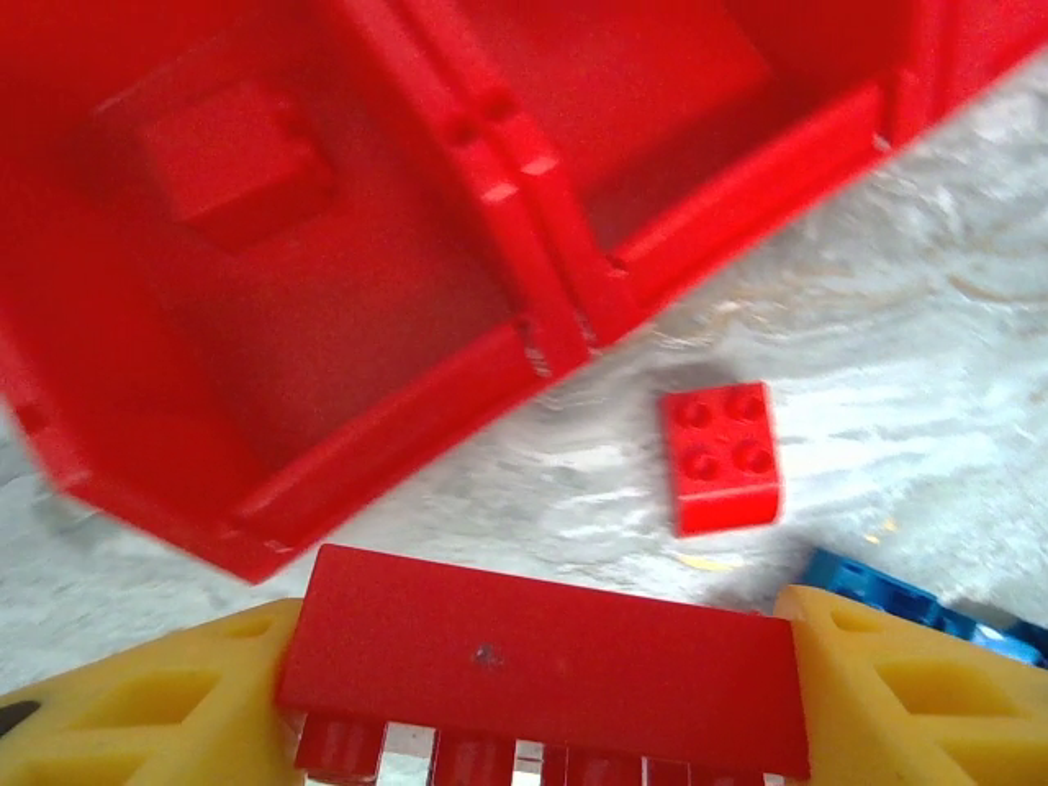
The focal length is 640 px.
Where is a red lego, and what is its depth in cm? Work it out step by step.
Location: (718, 429)
Edge pixels: (714, 389), (731, 527)
Size in pixels = √((731 - 714)² + (527 - 389)²) = 139 px
Real size ≈ 4.4 cm
Distance from the camera = focal length · real size / size in pixels = 640 · 4.4 / 139 = 20.3 cm
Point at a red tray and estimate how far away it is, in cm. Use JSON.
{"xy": [311, 236], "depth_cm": 21.6}
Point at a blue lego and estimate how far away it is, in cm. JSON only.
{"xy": [831, 572], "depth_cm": 19.4}
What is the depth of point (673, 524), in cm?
21.4
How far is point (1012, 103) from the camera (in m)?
0.223
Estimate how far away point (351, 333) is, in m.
0.214
